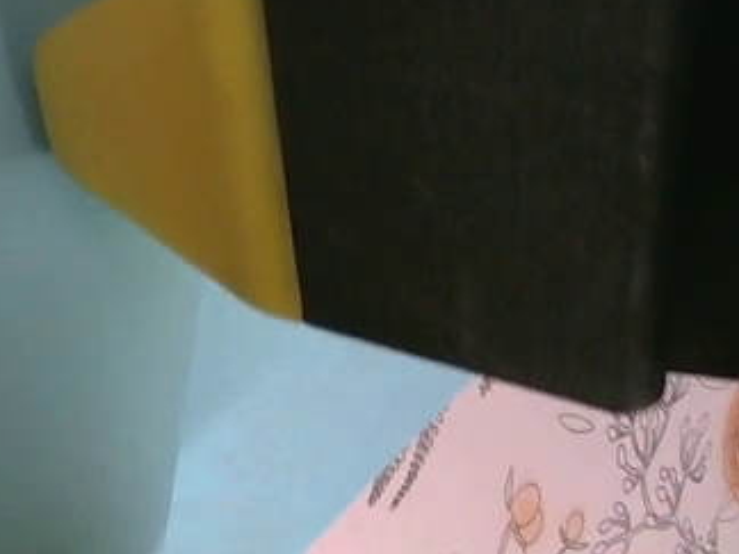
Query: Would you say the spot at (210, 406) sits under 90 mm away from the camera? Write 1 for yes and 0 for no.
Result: 0
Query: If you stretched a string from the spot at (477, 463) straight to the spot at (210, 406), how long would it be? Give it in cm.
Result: Measured in 3D, the distance from the spot at (477, 463) to the spot at (210, 406) is 6.4 cm.
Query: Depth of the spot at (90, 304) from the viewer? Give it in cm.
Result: The spot at (90, 304) is at a depth of 10.8 cm.
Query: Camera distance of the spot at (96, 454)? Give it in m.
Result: From where the picture was taken, the spot at (96, 454) is about 0.109 m away.
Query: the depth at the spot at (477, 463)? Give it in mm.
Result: The spot at (477, 463) lies at roughly 167 mm from the camera.
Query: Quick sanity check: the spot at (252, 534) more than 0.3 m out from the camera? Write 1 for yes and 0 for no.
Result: 0
